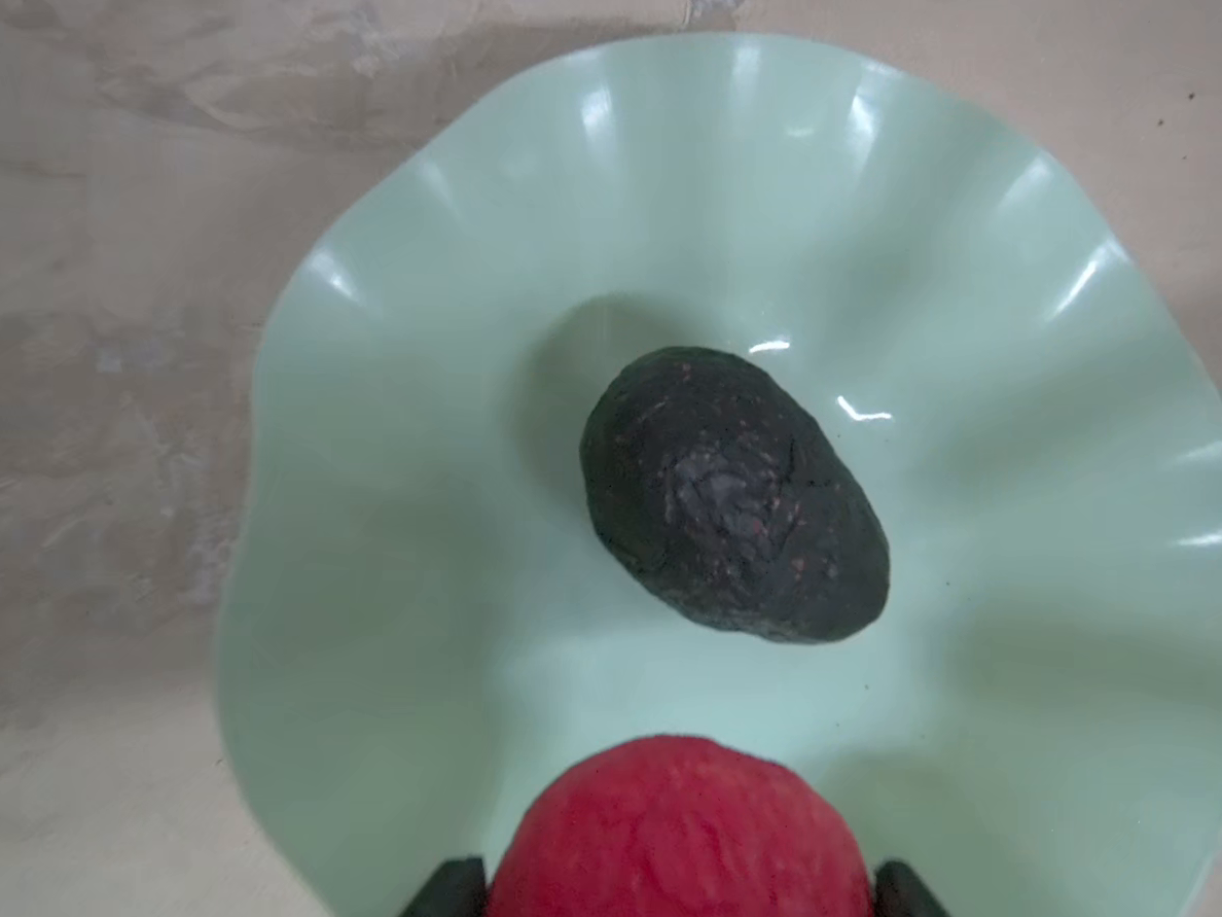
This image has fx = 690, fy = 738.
[request] How big is the dark avocado along its longest side, in centimeters? A rough figure will do.
[reply] 8 centimeters.
[request] open gripper how much for the dark avocado, in centimeters? A rough figure will do.
[reply] 6 centimeters.
[request] Taking depth into account, what's the distance between the dark avocado at pixel (728, 505) and the mint-green fruit bowl at pixel (756, 197), in centimeters? A rough figure will do.
[reply] 8 centimeters.
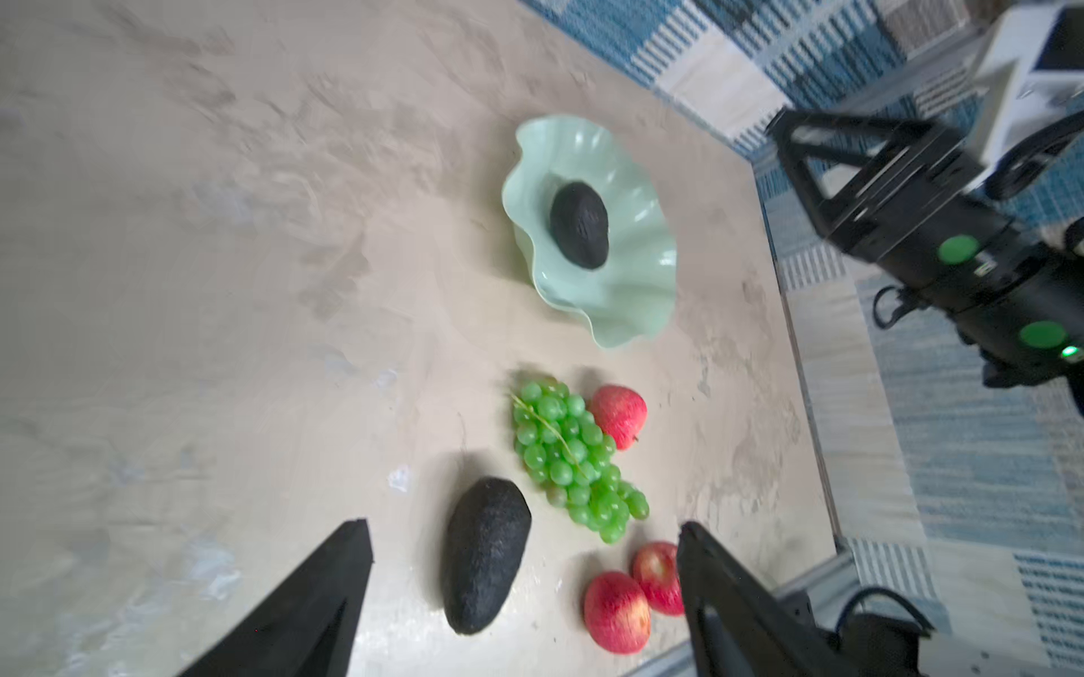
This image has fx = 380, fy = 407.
[request] Taking depth into account, what's the distance between the mint-green fruit bowl at pixel (623, 294) and the dark avocado at pixel (491, 518), in centimeters? A rough figure will do.
[reply] 27 centimeters.
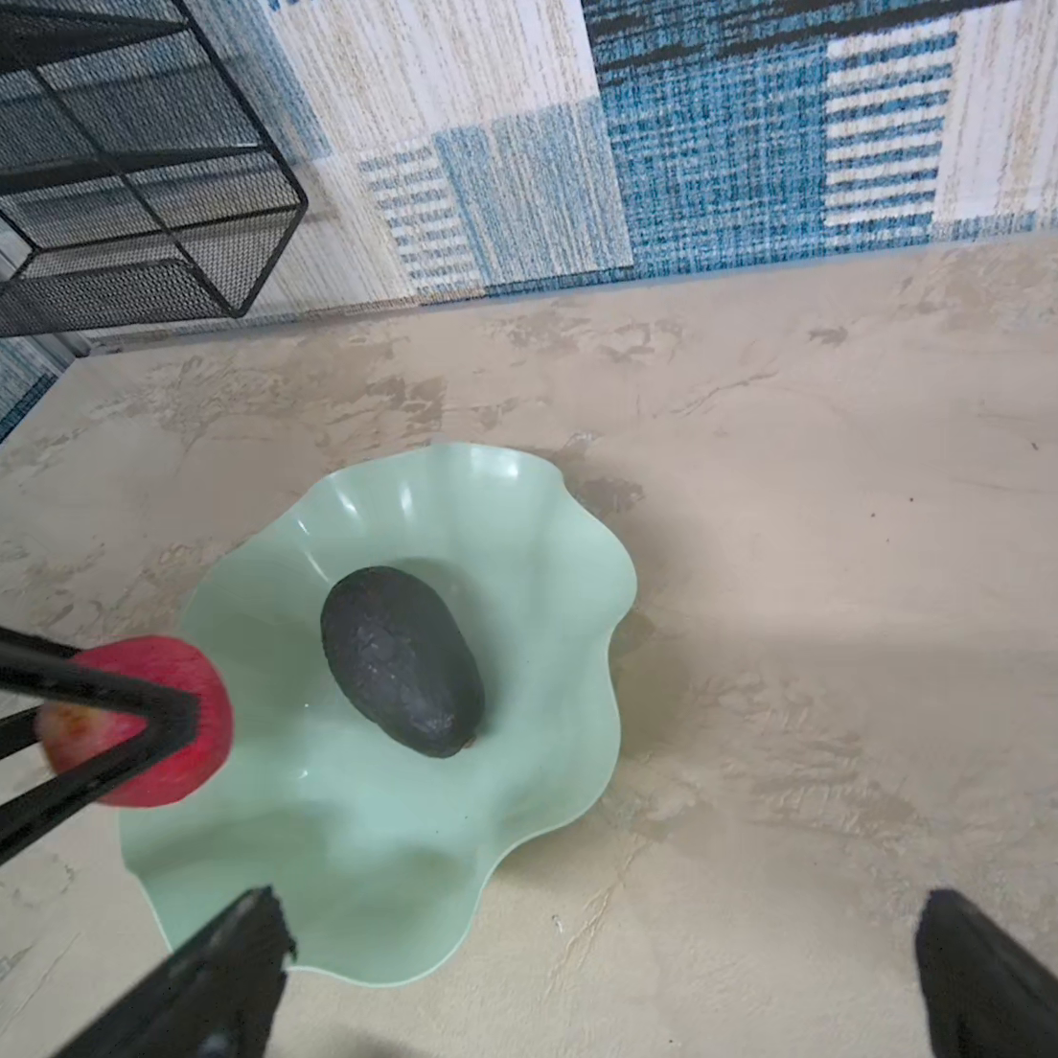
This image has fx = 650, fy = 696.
[request] Taking depth into account, what's the distance between the mint-green fruit bowl at pixel (378, 832) and the dark avocado at pixel (403, 668), in centimeters? A rough figure will do.
[reply] 7 centimeters.
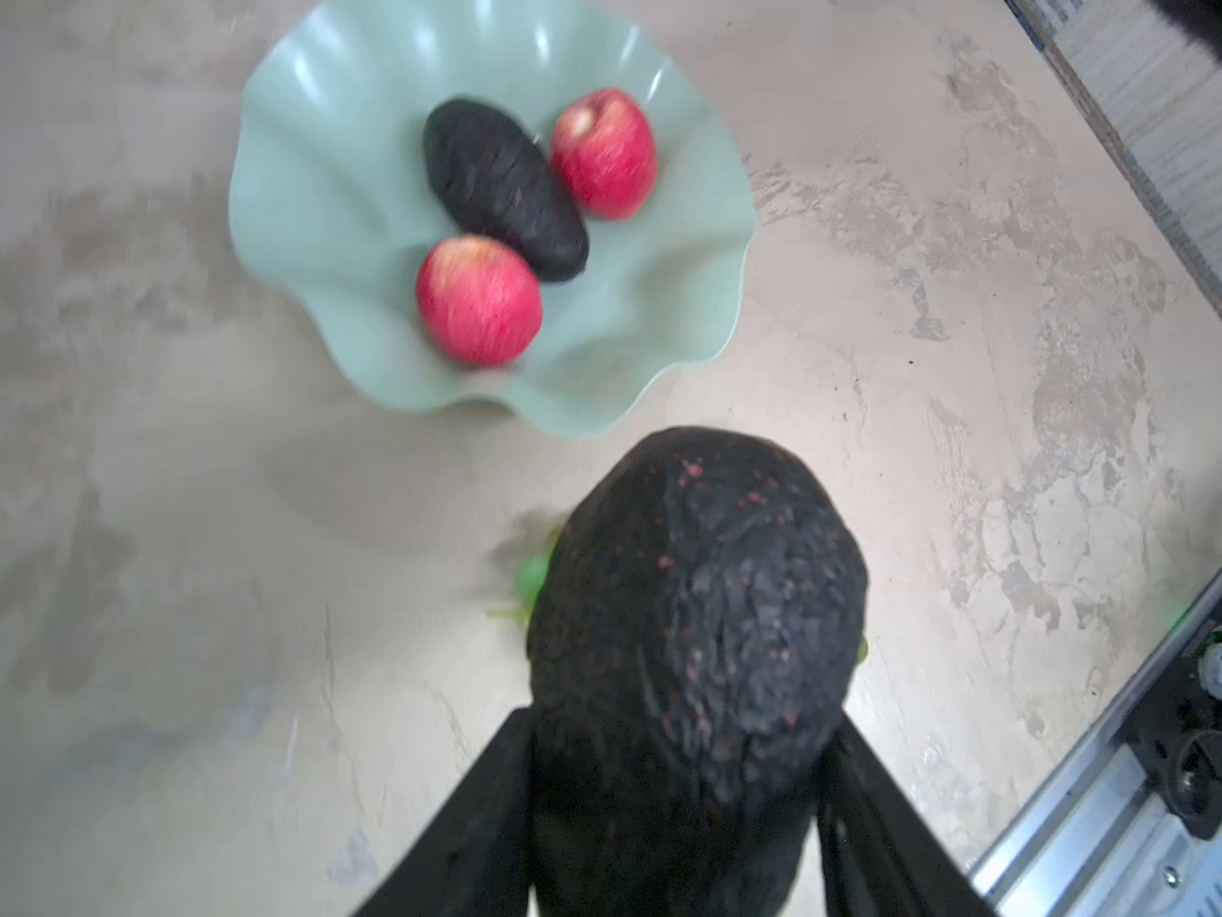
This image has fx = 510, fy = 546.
[request] Taking depth into account, what's the distance between the dark avocado at pixel (501, 192) and the mint-green fruit bowl at pixel (338, 218), in centimeters? A rough figure will do.
[reply] 7 centimeters.
